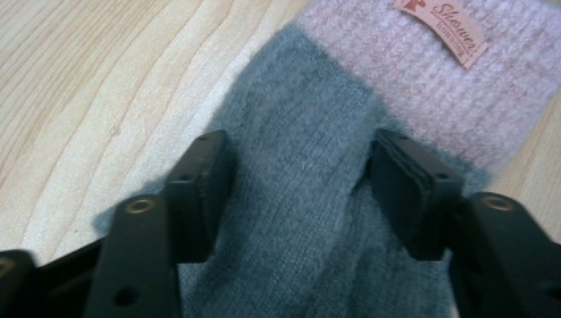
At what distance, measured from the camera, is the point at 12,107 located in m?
0.12

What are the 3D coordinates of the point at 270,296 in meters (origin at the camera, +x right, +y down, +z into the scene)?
(-0.003, 0.042, 0.089)

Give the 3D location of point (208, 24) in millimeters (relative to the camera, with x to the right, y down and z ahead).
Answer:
(-34, -63, 134)

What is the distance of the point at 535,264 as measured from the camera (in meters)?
0.05

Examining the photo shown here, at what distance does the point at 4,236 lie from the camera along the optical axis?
109 millimetres

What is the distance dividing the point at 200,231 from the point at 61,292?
3.1 centimetres

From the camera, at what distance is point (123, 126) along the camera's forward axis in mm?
121

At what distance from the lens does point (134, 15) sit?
0.14 metres

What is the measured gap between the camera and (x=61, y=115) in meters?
0.12

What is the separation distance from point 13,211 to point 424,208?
146 mm

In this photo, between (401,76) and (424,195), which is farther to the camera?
(401,76)

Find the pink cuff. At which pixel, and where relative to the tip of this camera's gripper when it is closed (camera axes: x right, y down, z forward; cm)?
(430, 73), offset (5.5, -2.9, 0.5)

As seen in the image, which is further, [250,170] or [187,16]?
[187,16]

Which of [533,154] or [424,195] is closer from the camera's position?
[424,195]

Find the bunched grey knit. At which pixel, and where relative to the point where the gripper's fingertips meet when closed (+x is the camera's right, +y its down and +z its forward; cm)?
[298, 219], offset (0.1, 2.4, -1.5)

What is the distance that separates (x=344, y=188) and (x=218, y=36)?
0.09 m

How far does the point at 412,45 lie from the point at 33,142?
0.530 ft

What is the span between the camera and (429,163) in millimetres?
78

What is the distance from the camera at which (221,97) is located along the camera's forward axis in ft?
0.41
